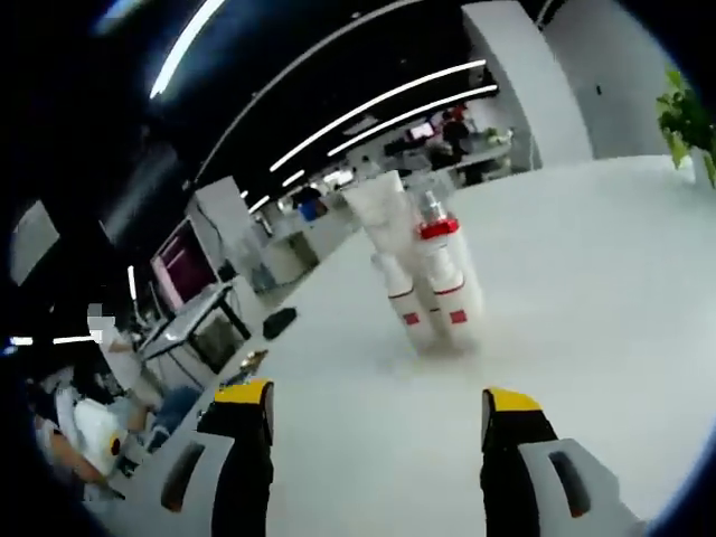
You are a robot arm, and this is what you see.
The camera's distance to the spot at pixel (461, 114) comes out to 329 cm.
Of the spot at pixel (529, 410) and the spot at pixel (449, 313), the one with the larger depth is the spot at pixel (449, 313).
Measured from the camera, the spot at pixel (350, 159) is 409 cm away.
The depth of the spot at pixel (267, 284) is 384 cm.
In terms of distance to the camera, between the spot at pixel (216, 333) and the spot at pixel (228, 178) the larger belongs to the spot at pixel (228, 178).
